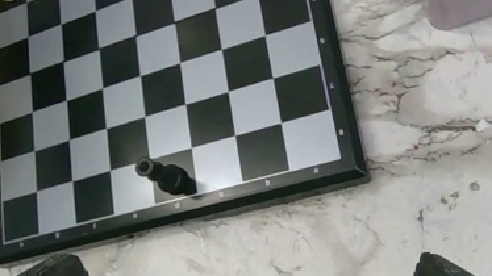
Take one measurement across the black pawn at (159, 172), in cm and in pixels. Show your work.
Physical size ≈ 4.2 cm
Edge pixels: (138, 162), (196, 191)
Size in the image = √((196 - 138)² + (191 - 162)²) = 65 px
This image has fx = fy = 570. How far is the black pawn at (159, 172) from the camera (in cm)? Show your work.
Distance = focal length × physical size / size in the image = 570 × 4.2 / 65 = 36.8 cm
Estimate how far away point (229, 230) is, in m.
0.379
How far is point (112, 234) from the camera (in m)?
0.389
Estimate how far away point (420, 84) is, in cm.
35.7
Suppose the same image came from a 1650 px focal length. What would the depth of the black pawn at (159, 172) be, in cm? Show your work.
Distance = focal length × physical size / size in the image = 1650 × 4.2 / 65 = 106.6 cm
